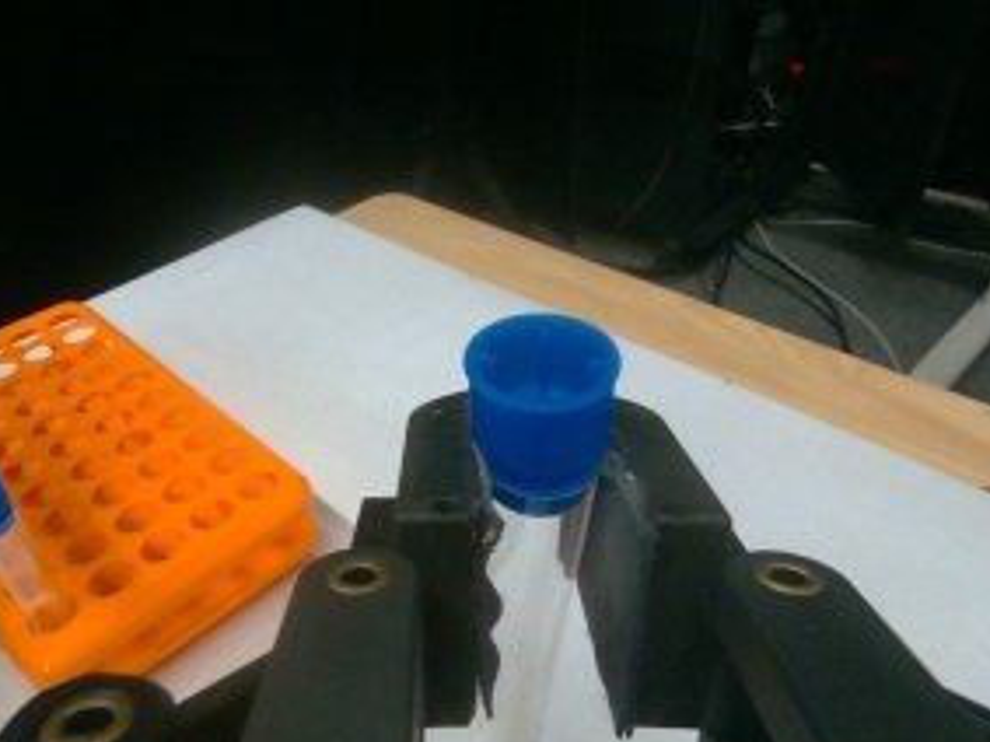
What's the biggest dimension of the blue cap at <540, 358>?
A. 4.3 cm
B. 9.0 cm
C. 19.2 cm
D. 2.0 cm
D
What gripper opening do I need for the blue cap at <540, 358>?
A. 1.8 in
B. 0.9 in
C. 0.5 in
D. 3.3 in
C
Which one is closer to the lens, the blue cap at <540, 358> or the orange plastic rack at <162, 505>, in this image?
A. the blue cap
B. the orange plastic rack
A
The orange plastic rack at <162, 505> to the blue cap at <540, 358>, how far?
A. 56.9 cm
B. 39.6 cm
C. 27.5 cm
C
